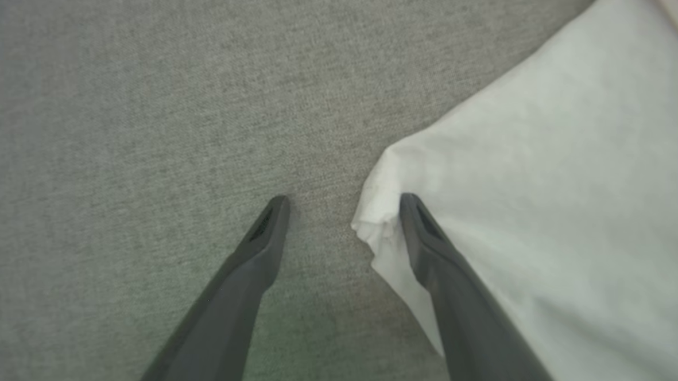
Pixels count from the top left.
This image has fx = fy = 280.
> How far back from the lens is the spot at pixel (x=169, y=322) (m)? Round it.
0.09
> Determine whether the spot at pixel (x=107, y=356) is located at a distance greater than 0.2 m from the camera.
no
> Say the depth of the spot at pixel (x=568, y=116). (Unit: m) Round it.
0.09
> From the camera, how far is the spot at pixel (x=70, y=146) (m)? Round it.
0.10
